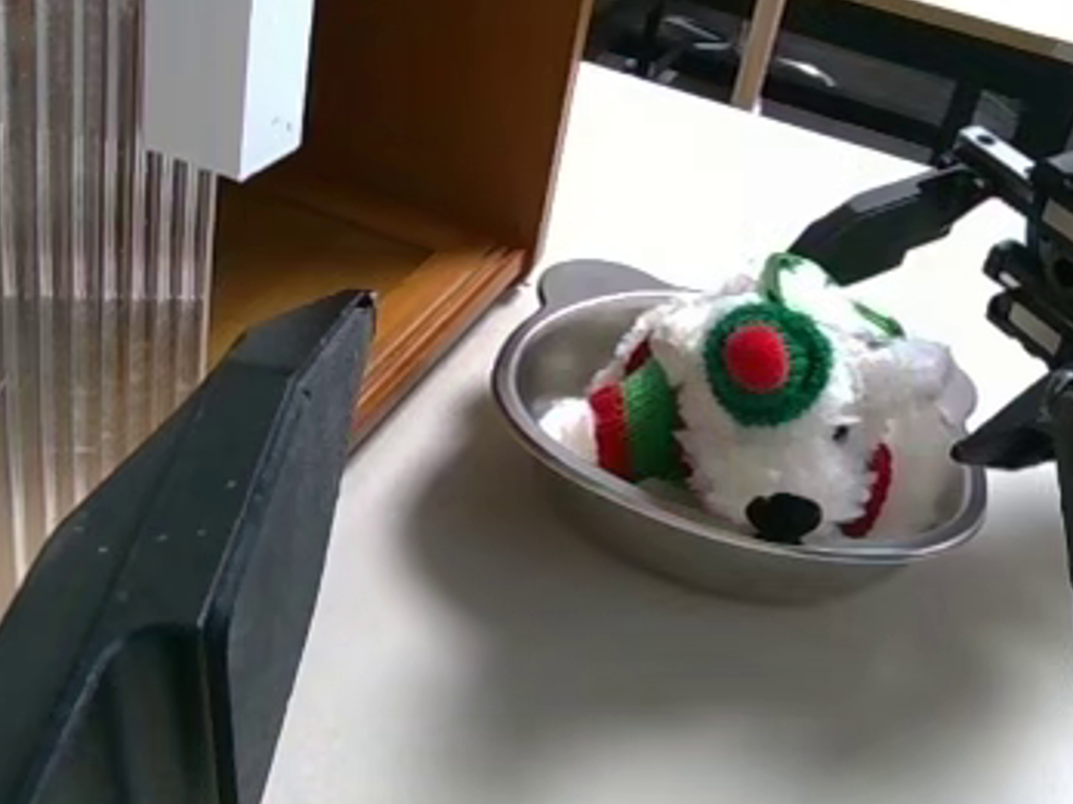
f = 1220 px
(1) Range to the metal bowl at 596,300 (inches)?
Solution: 15.6 inches
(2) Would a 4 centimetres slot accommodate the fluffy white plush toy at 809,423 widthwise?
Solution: nope
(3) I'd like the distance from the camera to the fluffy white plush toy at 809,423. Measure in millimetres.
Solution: 319 millimetres
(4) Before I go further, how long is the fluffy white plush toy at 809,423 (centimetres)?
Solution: 10.6 centimetres
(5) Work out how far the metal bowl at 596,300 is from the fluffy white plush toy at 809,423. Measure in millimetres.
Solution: 102 millimetres
